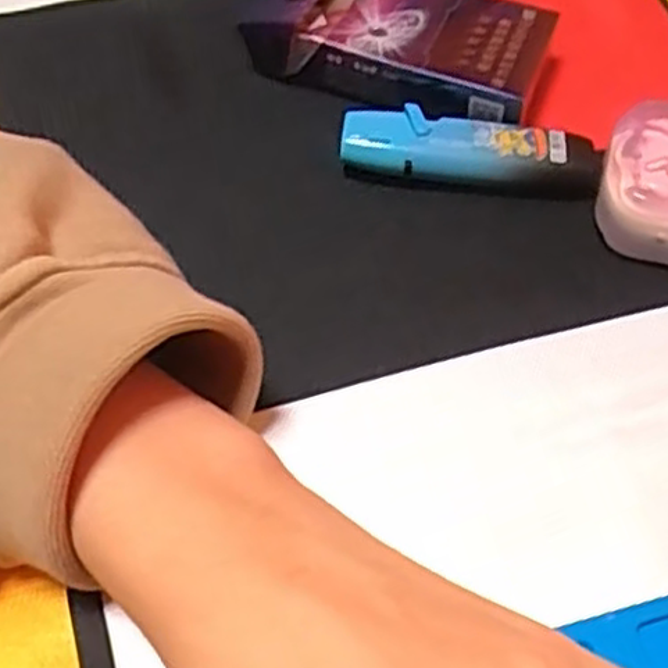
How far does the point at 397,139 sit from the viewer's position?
0.307 meters

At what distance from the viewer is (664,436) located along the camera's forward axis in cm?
25.2

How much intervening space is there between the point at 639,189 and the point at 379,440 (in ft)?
0.366

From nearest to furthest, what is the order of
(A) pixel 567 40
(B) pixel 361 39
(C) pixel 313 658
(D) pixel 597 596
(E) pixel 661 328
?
(C) pixel 313 658
(D) pixel 597 596
(E) pixel 661 328
(B) pixel 361 39
(A) pixel 567 40

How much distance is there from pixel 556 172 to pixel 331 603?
17.5cm

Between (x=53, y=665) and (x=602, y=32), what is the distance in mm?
308

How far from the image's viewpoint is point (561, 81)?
1.140 feet

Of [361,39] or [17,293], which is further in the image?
[361,39]

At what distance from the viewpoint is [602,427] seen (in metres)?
0.254

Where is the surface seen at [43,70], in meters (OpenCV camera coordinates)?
(-0.108, -0.098, 0.362)

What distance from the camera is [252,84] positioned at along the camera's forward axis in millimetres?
345

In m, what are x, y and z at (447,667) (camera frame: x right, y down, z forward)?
(0.022, 0.064, 0.172)

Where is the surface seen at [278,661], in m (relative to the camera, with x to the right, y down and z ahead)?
(-0.011, 0.064, 0.177)

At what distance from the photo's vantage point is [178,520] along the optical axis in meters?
0.193

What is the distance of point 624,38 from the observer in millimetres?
373

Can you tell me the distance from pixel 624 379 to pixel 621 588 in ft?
0.217

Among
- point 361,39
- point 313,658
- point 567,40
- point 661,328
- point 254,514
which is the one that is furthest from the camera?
point 567,40

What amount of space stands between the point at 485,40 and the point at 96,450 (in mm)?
206

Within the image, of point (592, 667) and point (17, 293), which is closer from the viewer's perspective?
point (592, 667)

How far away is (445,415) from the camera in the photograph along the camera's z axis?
0.258m

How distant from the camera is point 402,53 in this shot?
323 millimetres

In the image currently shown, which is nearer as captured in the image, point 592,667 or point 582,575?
point 592,667

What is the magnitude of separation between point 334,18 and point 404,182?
70 millimetres
